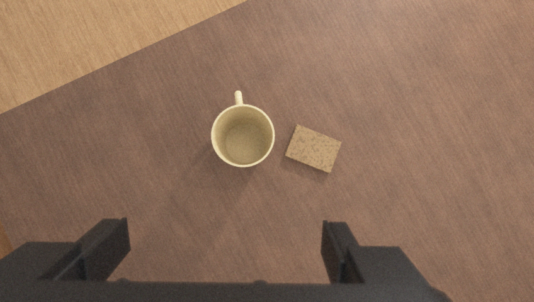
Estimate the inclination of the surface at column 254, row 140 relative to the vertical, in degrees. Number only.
90
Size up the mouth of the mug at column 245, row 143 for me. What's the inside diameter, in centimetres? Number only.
8
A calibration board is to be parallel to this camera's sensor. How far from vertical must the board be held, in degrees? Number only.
85
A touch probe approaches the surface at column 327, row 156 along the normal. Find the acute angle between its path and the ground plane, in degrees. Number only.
90
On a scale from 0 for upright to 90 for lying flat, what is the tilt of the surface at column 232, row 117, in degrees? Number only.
3
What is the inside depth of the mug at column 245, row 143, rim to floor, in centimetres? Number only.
10
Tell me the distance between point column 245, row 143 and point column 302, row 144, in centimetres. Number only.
9
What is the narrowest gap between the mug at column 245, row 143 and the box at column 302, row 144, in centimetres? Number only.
3
